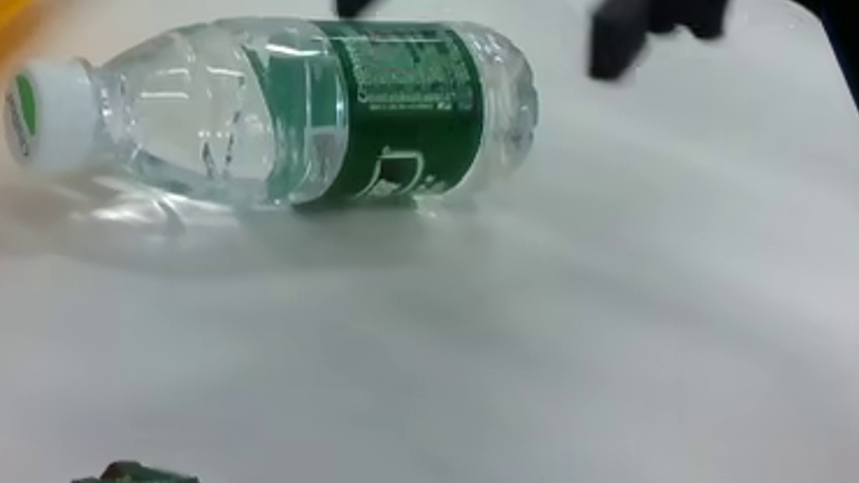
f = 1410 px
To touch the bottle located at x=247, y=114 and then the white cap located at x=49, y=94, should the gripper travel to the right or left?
left

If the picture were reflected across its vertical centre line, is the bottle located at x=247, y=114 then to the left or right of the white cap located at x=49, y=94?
left

